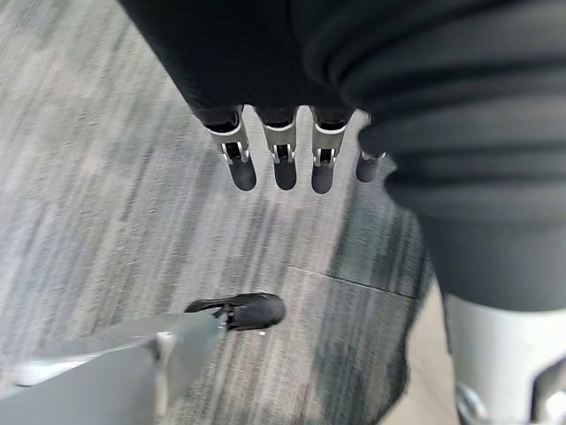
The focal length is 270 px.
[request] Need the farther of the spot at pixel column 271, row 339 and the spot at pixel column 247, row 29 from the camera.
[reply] the spot at pixel column 271, row 339
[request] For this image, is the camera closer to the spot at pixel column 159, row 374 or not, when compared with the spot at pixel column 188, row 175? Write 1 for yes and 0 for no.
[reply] 1
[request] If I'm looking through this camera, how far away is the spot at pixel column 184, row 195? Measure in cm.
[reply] 57.0 centimeters
